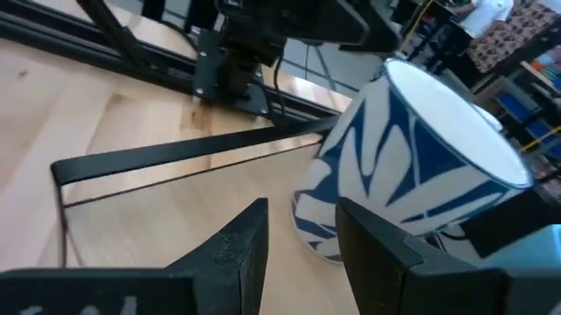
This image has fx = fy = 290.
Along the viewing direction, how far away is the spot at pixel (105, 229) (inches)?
5.2 in.
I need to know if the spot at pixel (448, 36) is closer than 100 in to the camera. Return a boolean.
False
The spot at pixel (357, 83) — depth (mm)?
3182 mm.
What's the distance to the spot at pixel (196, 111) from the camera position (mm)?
429 mm.
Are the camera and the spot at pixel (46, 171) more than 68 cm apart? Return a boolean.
False
